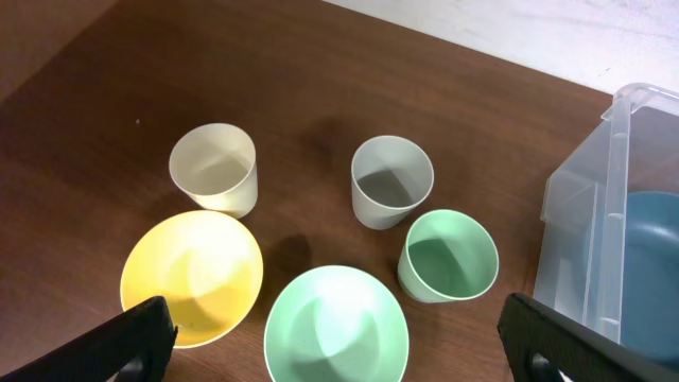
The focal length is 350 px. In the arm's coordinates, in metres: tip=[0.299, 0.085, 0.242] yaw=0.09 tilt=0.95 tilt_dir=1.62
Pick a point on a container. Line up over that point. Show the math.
Container: pixel (623, 162)
Spot straight below the gripper: (321, 356)
Offset right in the picture ~ 0.221 m
Offset up in the picture ~ 0.129 m
Picture right, in the arm's axes = (cos(yaw), sin(yaw)) = (cos(0.09), sin(0.09)) = (0.996, 0.090)
Picture up, in the arm's axes = (-sin(yaw), cos(yaw)) = (-0.090, 0.996)
Move = offset right * picture right + offset up * picture up = 0.221 * (0.996, 0.090) + 0.129 * (-0.090, 0.996) = (0.209, 0.148) m
Goal = tip + move = (0.299, 0.085) + (0.209, 0.148) = (0.508, 0.233) m
Distance to move = sqrt(0.209**2 + 0.148**2) = 0.256 m
Already lined up (within 0.02 m)? 0.256 >= 0.02, so no
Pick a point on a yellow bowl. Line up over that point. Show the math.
Yellow bowl: pixel (194, 265)
Spot straight below the gripper: (321, 356)
Offset right in the picture ~ -0.130 m
Offset up in the picture ~ 0.082 m
Picture right, in the arm's axes = (cos(yaw), sin(yaw)) = (cos(0.09), sin(0.09)) = (0.996, 0.090)
Picture up, in the arm's axes = (-sin(yaw), cos(yaw)) = (-0.090, 0.996)
Move = offset right * picture right + offset up * picture up = -0.130 * (0.996, 0.090) + 0.082 * (-0.090, 0.996) = (-0.137, 0.070) m
Goal = tip + move = (0.299, 0.085) + (-0.137, 0.070) = (0.162, 0.155) m
Distance to move = sqrt((-0.137)**2 + 0.070**2) = 0.154 m
Already lined up (within 0.02 m)? 0.154 >= 0.02, so no
